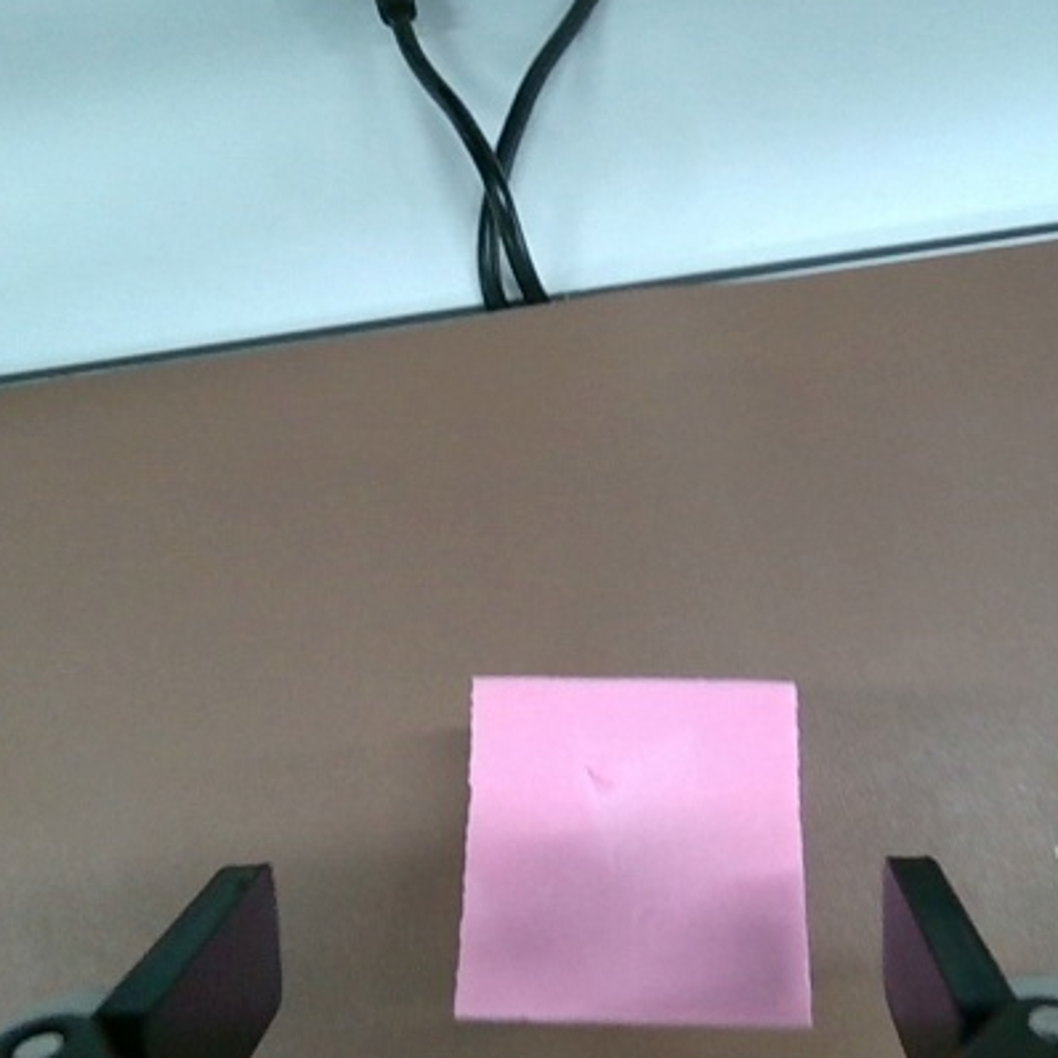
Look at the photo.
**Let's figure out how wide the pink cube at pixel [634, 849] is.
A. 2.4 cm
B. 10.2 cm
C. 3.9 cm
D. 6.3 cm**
D.

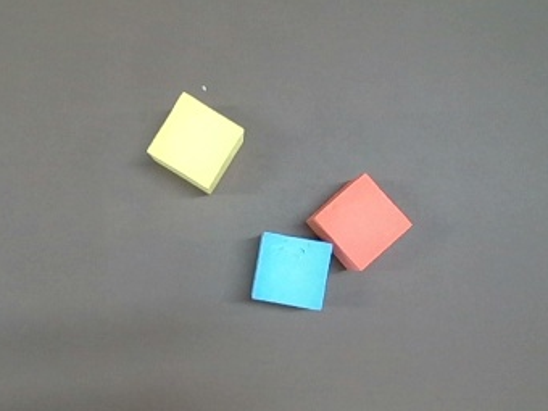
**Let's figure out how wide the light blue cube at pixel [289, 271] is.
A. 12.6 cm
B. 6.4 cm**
B.

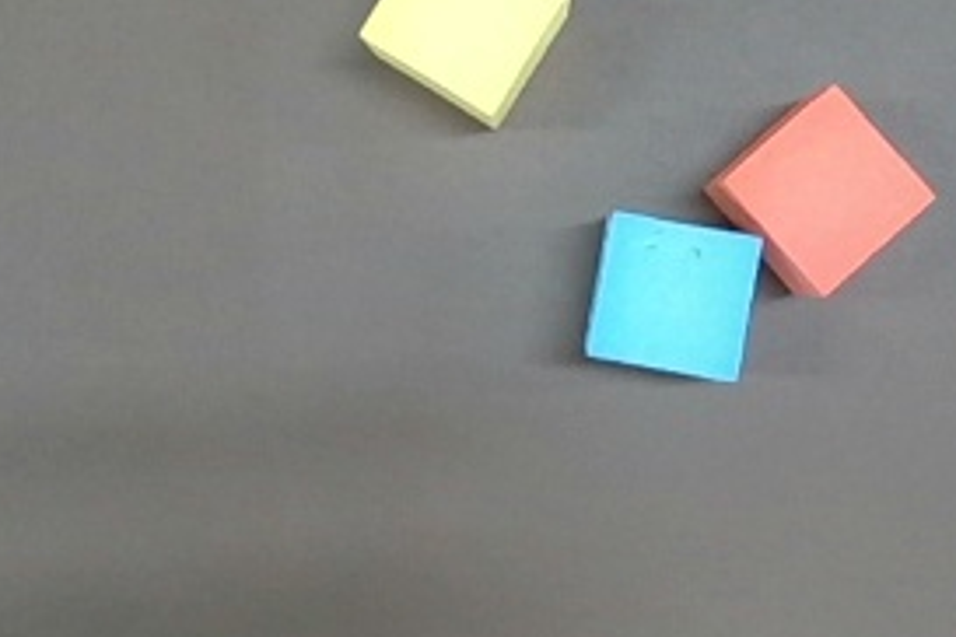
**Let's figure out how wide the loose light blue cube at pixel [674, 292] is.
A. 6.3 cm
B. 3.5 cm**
A.

